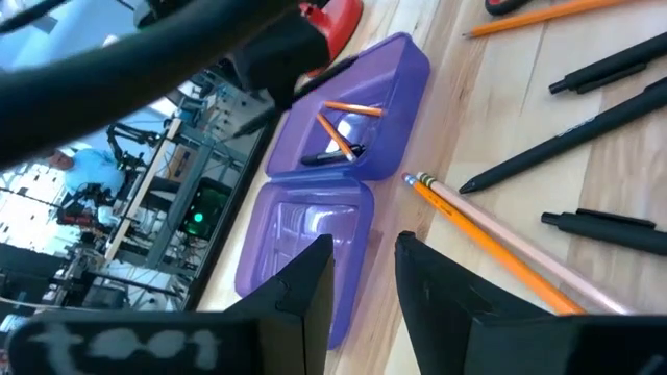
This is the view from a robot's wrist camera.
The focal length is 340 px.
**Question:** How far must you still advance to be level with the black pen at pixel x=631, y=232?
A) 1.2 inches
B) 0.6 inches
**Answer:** A

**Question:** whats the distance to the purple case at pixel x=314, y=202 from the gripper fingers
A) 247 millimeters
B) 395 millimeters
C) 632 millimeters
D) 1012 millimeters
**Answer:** A

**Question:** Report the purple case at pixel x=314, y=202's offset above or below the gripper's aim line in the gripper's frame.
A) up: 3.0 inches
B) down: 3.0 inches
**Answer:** B

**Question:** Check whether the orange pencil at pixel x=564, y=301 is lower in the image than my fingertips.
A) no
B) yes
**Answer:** B

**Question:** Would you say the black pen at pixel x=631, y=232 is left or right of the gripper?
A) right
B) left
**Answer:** A

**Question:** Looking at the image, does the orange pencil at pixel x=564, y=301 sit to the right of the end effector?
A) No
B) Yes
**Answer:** B

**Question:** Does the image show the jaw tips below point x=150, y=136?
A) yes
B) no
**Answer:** A

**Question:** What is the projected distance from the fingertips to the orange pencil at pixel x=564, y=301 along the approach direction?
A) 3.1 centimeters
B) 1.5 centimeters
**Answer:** A

